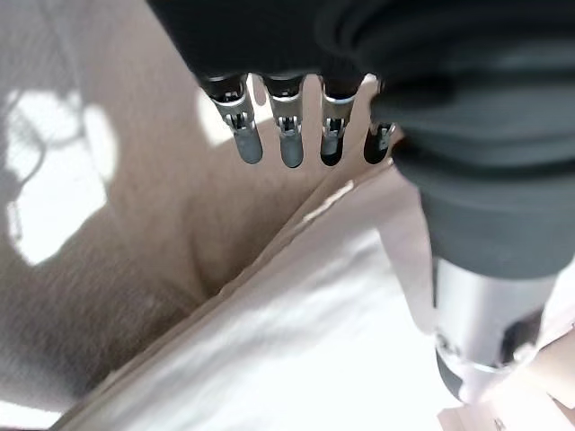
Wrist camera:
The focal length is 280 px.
which nearer the point at (517, 330) or the point at (300, 56): The point at (300, 56).
depth reading for the point at (455, 321): 14.0 cm.
lens-to-point at (465, 229) distance: 8.6 cm.
the point at (403, 128) depth value: 7.1 cm.
the point at (57, 30) depth from viewpoint: 21.4 cm.
the point at (545, 215) z distance from camera: 8.4 cm.
